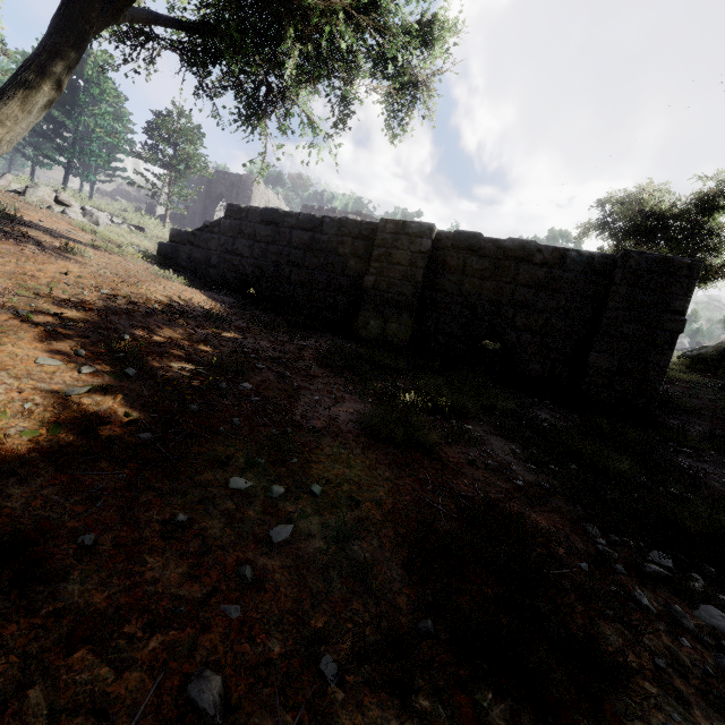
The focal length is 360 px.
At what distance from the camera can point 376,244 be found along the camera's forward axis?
28.0 feet

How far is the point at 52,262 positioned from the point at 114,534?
18.2 feet

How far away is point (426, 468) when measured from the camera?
3.25 meters

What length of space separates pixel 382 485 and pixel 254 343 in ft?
12.0

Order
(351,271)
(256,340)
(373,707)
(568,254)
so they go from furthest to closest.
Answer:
1. (351,271)
2. (568,254)
3. (256,340)
4. (373,707)

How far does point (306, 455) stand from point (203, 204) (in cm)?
3639

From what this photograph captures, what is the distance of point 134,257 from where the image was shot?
9016 millimetres

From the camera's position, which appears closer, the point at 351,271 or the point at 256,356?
the point at 256,356

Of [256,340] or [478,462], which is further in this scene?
[256,340]

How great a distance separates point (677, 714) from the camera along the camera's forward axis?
5.28ft

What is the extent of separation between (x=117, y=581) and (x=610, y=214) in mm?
27053

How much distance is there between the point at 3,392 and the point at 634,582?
4.20 metres

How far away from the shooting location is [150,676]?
118 centimetres

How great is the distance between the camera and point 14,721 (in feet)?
3.23

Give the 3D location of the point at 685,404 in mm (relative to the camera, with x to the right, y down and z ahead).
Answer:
(6834, 898, 7660)

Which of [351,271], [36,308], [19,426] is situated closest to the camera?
[19,426]

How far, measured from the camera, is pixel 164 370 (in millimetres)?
3332

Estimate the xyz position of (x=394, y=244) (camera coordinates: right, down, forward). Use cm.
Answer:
(75, -274, 839)

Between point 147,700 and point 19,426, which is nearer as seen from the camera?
point 147,700

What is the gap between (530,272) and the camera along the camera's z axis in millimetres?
7812

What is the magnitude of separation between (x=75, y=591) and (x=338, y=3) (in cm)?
663

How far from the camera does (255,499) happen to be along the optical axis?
216cm

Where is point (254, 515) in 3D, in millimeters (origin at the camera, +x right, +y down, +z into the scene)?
(-603, 856, 2021)
